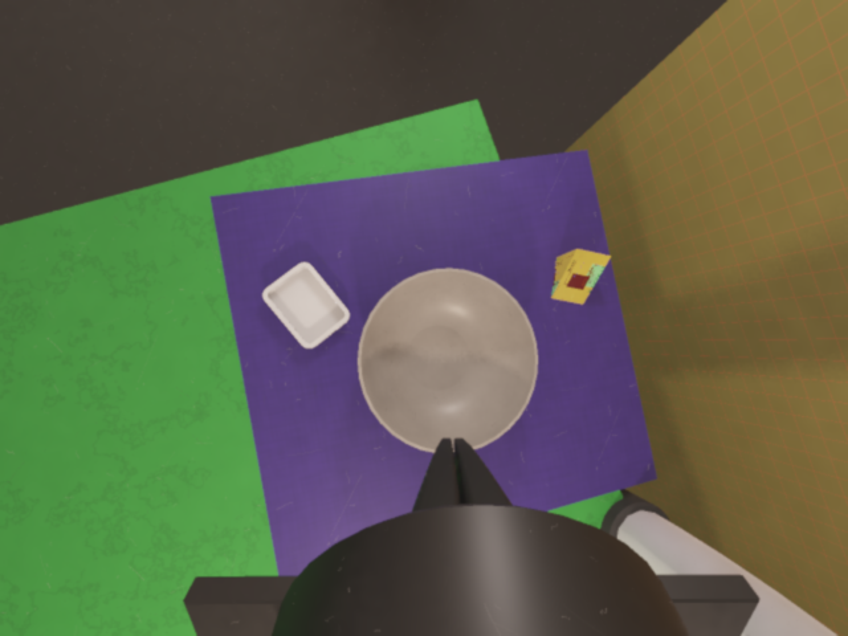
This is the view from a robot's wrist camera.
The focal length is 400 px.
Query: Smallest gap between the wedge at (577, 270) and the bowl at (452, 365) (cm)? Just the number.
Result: 8.8
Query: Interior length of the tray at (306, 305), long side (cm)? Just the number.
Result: 7.4
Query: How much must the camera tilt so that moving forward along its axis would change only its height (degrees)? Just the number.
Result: 10
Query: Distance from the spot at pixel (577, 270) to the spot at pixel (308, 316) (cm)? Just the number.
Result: 32.7
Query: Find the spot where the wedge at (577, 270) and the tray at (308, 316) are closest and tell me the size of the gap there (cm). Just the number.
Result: 25.6
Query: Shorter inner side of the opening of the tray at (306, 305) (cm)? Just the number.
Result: 5.4
